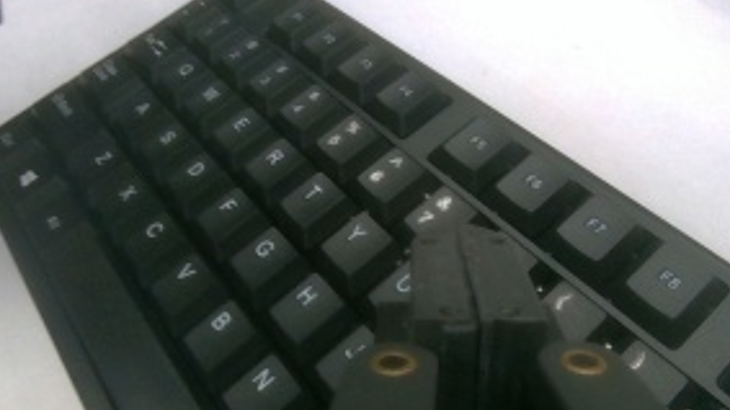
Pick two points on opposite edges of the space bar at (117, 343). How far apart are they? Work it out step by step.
True size: about 1.7 cm
Edge pixels: (88, 360), (147, 327)
Size in the image = sqrt((147 - 88)^2 + (360 - 327)^2) = 68 px
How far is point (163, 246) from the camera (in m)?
0.147
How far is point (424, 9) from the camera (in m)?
0.214
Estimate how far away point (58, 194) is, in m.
0.166
